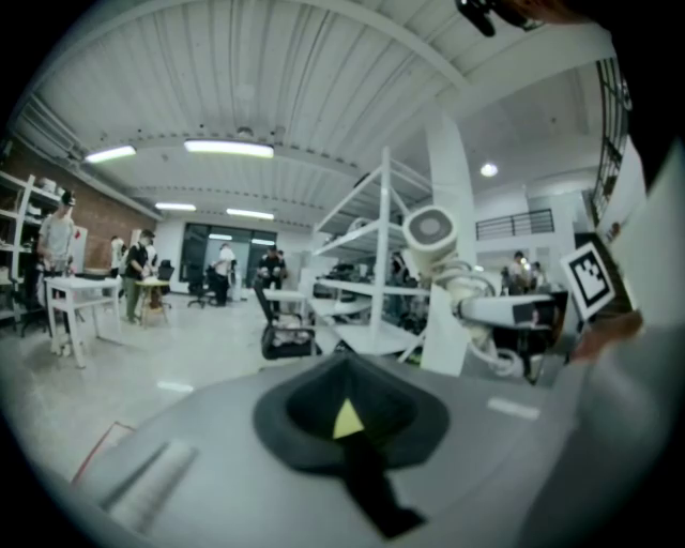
What depth would a depth sensor at the camera report for the surface at <320, 322>?
Answer: 9.8 feet.
From where the camera stands, is the surface at <383, 252> or the surface at <277, 136> closer?
Answer: Pretty sure it's the surface at <383, 252>.
Is the surface at <277, 164> farther from the camera than the surface at <287, 308>, or is it the other way around?
Answer: I'd go with the surface at <287, 308>.
Say the depth of the surface at <432, 252>.
Answer: Looks like 0.6 feet.
Please tell me the depth of the surface at <340, 171> as seen from the camera.
Answer: 7.4 feet or so.
